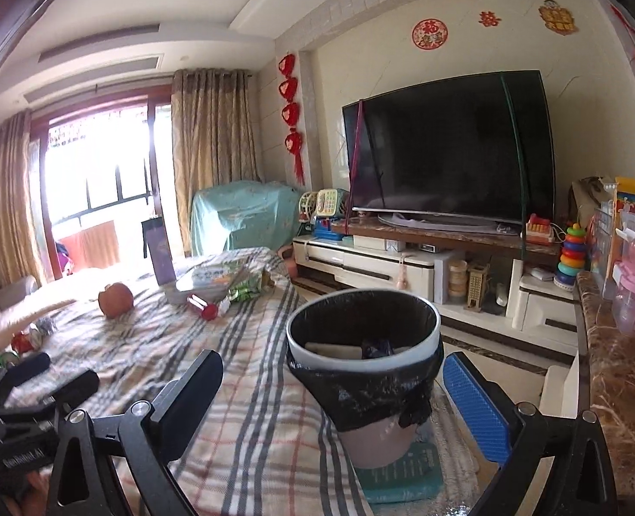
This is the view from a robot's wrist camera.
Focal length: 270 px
What's the z-distance of the point at [327, 218] from the camera? Round it. Answer in a sentence. Relative to the camera, the point at [327, 218] sits at a depth of 1.8 m.
What's the z-distance of the point at [336, 47] from the camera? Round it. Answer in a sentence. Relative to the camera, the point at [336, 47] sits at a depth of 1.6 m.
What's the z-distance of the point at [132, 251] from the camera? Round it. Answer in a sentence. Relative to the camera, the point at [132, 251] sits at a depth of 3.3 m.
What's the z-distance of the point at [239, 245] from the camera? Round it. Answer in a sentence. Relative to the camera, the point at [239, 245] sits at a depth of 1.9 m.
What's the z-distance of the point at [275, 93] from the camera? Round it. Answer in a sentence. Relative to the camera, the point at [275, 93] sits at a depth of 2.4 m.
What's the z-distance of the point at [522, 347] from the camera? Round it. Answer in a sentence. Relative to the camera, the point at [522, 347] sits at a depth of 0.8 m.
Give an estimate of the distance between the point at [522, 347] and the point at [336, 47]. Round it. Answer in a sentence. In the real scene, the point at [522, 347] and the point at [336, 47] are separated by 2.4 m, point to point.
